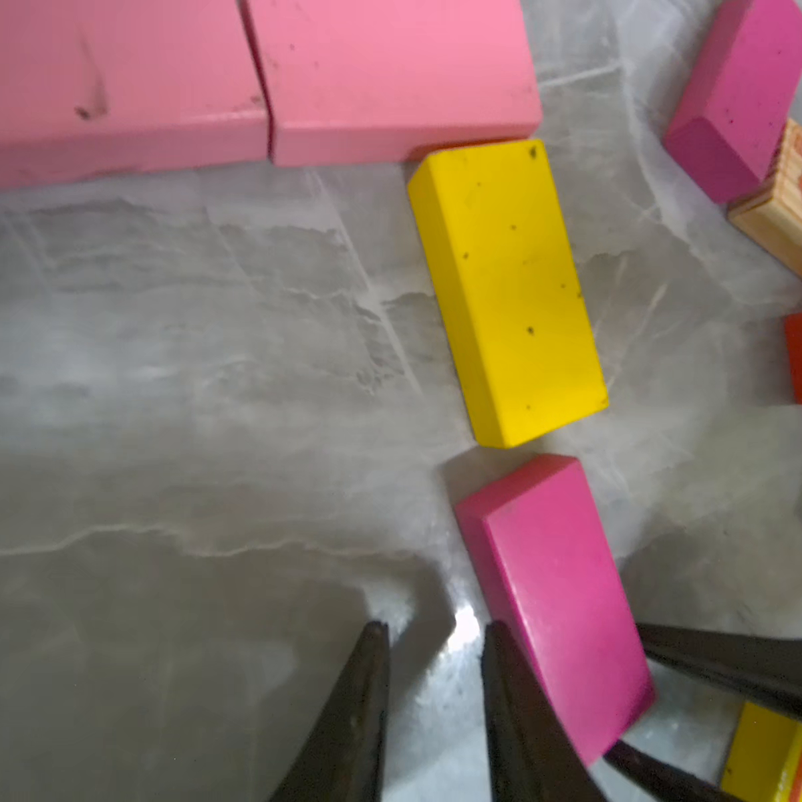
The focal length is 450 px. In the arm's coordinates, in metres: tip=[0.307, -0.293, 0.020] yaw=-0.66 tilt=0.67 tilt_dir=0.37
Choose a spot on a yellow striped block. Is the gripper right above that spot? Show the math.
Yellow striped block: pixel (782, 756)
Where the gripper would land: (420, 635)
Offset right in the picture ≈ 0.105 m
Offset up in the picture ≈ -0.042 m
Picture right, in the arm's axes = (cos(yaw), sin(yaw)) = (cos(-0.66), sin(-0.66)) = (0.790, -0.613)
Picture up, in the arm's axes = (-sin(yaw), cos(yaw)) = (0.613, 0.790)
Move = offset right * picture right + offset up * picture up = 0.105 * (0.790, -0.613) + (-0.042) * (0.613, 0.790) = (0.057, -0.098) m
New position = tip + move = (0.307, -0.293) + (0.057, -0.098) = (0.364, -0.391) m
Distance to move = sqrt(0.057^2 + (-0.098)^2) = 0.113 m
Lined up (within 0.02 m)? 0.113 >= 0.02, so no
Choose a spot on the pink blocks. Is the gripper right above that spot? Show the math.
Pink blocks: pixel (399, 75)
Where the gripper would land: (420, 635)
Offset right in the picture ≈ -0.012 m
Offset up in the picture ≈ 0.110 m
Picture right, in the arm's axes = (cos(yaw), sin(yaw)) = (cos(-0.66), sin(-0.66)) = (0.790, -0.613)
Picture up, in the arm's axes = (-sin(yaw), cos(yaw)) = (0.613, 0.790)
Move = offset right * picture right + offset up * picture up = -0.012 * (0.790, -0.613) + 0.110 * (0.613, 0.790) = (0.058, 0.094) m
New position = tip + move = (0.307, -0.293) + (0.058, 0.094) = (0.365, -0.199) m
Distance to move = sqrt(0.058^2 + 0.094^2) = 0.110 m
Lined up (within 0.02 m)? 0.110 >= 0.02, so no
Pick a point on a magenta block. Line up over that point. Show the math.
Magenta block: pixel (553, 597)
Where the gripper would land: (420, 635)
Offset right in the picture ≈ 0.025 m
Offset up in the picture ≈ 0.009 m
Picture right, in the arm's axes = (cos(yaw), sin(yaw)) = (cos(-0.66), sin(-0.66)) = (0.790, -0.613)
Picture up, in the arm's axes = (-sin(yaw), cos(yaw)) = (0.613, 0.790)
Move = offset right * picture right + offset up * picture up = 0.025 * (0.790, -0.613) + 0.009 * (0.613, 0.790) = (0.025, -0.008) m
New position = tip + move = (0.307, -0.293) + (0.025, -0.008) = (0.332, -0.301) m
Distance to move = sqrt(0.025^2 + (-0.008)^2) = 0.026 m
Lined up to begin with (within 0.02 m)? 0.026 >= 0.02, so no
